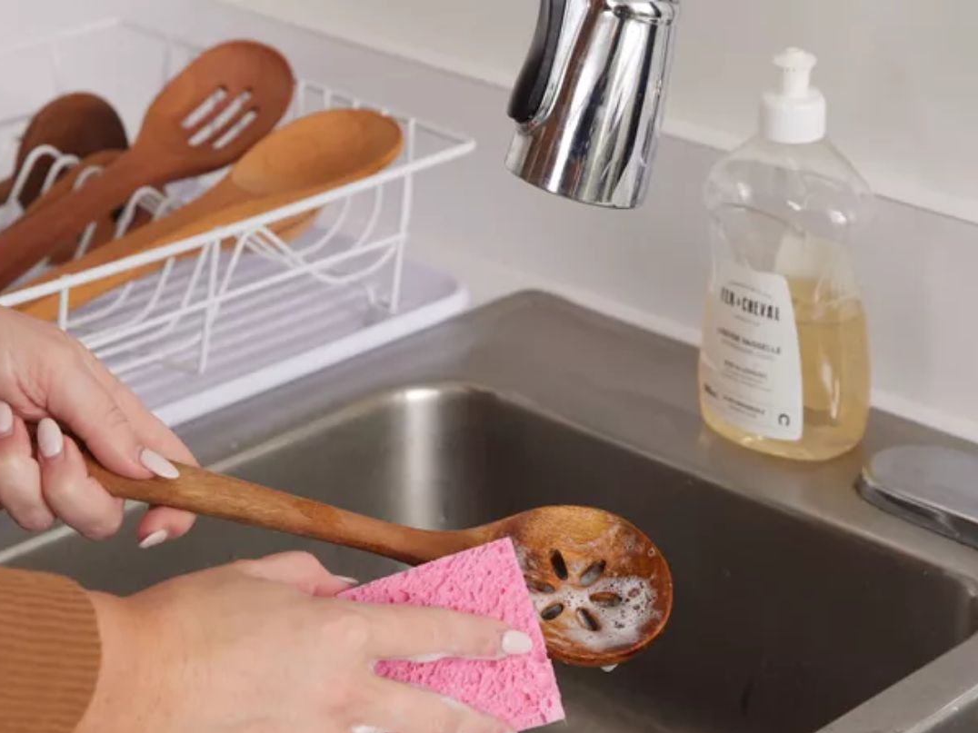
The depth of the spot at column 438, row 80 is 143.0 centimeters.
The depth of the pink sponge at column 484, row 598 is 102.0 centimeters.
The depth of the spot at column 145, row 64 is 161.9 centimeters.
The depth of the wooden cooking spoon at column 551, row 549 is 109.8 centimeters.
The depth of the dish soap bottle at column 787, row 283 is 118.3 centimeters.
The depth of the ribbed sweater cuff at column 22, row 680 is 88.3 centimeters.
